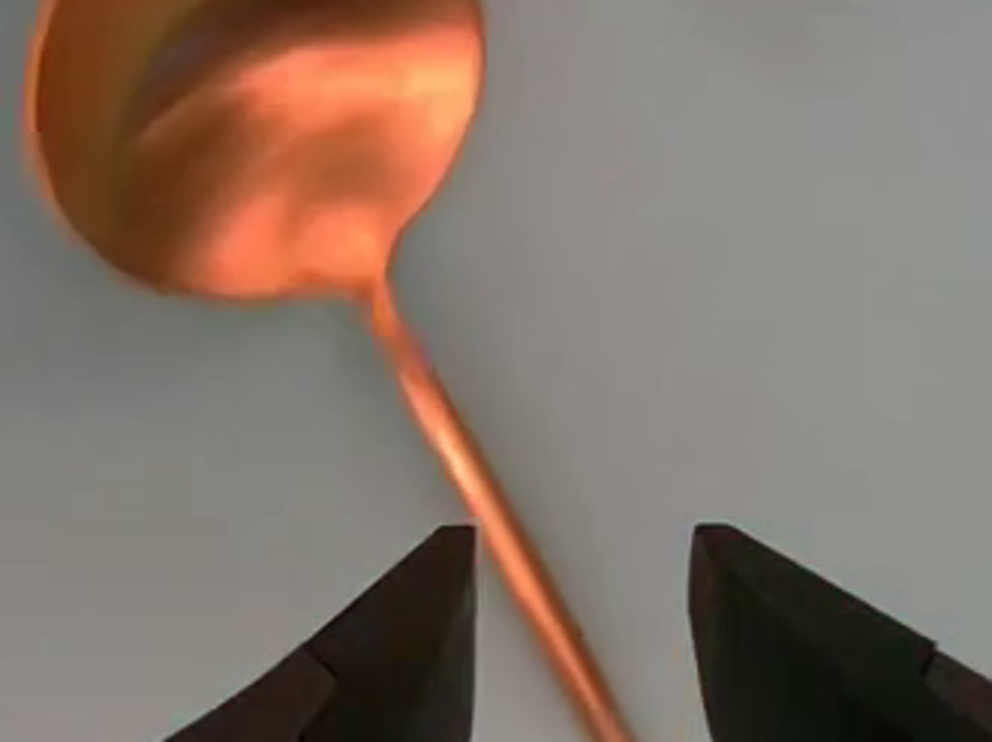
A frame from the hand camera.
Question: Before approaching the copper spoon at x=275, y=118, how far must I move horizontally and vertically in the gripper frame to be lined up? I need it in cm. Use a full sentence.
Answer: In the gripper's frame, pointing the fingers straight at the copper spoon at x=275, y=118 calls for a shift of 3.4cm to the left and 4.7cm up.

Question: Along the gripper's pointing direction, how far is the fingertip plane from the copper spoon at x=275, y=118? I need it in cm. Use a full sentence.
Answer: The copper spoon at x=275, y=118 lies ahead of the gripper tips, along the gripper axis, by 1.6cm.

